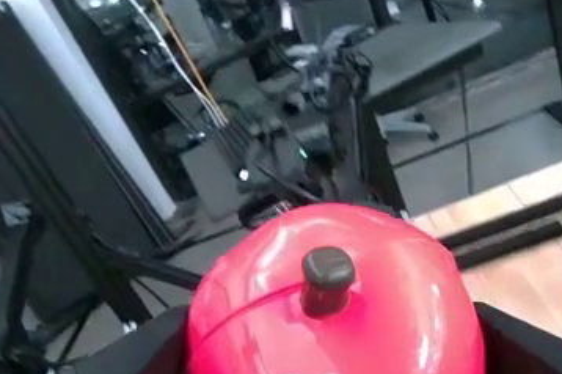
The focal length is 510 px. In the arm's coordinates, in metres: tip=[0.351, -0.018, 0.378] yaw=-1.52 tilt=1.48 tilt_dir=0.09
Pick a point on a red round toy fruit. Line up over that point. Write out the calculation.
Red round toy fruit: pixel (336, 371)
Where the gripper would land: (334, 326)
Offset right in the image ≈ 0.002 m
Offset up in the image ≈ -0.026 m
Image right, in the arm's axes = (cos(yaw), sin(yaw)) = (cos(-1.52), sin(-1.52)) = (0.051, -0.999)
Image up, in the arm's axes = (-sin(yaw), cos(yaw)) = (0.999, 0.051)
Move = offset right × image right + offset up × image up = 0.002 × (0.051, -0.999) + (-0.026) × (0.999, 0.051) = (-0.026, -0.003) m
New position = tip + move = (0.351, -0.018) + (-0.026, -0.003) = (0.325, -0.021) m
Length of the move = √((-0.026)² + (-0.003)²) = 0.026 m
Lined up already (within 0.02 m)? 0.026 ≥ 0.02, so no
